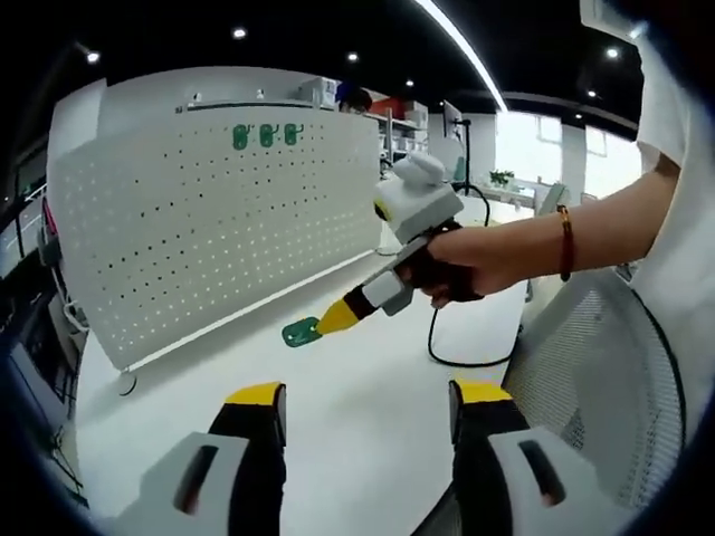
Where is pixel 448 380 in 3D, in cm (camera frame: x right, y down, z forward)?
(10.8, 13.5, 26.5)

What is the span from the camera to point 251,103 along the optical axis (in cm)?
170.5

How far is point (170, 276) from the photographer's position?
0.924 feet

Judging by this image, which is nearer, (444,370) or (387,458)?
(387,458)

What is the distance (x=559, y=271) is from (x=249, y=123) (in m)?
0.478

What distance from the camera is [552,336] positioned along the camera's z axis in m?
0.234

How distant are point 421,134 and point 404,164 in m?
4.994

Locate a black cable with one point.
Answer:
(449, 363)

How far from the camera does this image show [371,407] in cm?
23.9

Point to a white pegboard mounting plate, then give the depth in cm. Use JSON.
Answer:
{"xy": [213, 239], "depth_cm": 33.0}

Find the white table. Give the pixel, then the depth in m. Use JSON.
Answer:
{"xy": [358, 391], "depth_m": 0.261}

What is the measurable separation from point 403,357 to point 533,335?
0.206 metres

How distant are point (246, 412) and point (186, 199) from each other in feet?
1.125

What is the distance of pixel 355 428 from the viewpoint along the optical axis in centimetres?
21.4

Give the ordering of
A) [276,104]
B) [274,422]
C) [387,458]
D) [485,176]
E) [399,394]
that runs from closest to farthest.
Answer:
[274,422]
[387,458]
[399,394]
[276,104]
[485,176]

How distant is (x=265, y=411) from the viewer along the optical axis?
0.256 ft

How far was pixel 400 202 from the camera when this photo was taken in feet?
0.644

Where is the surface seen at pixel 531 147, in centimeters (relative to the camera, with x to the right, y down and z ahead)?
(366.0, -274.6, 364.8)

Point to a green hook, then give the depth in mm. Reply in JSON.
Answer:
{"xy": [298, 333], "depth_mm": 223}

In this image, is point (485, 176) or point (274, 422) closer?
point (274, 422)

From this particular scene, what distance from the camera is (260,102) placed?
5.751ft
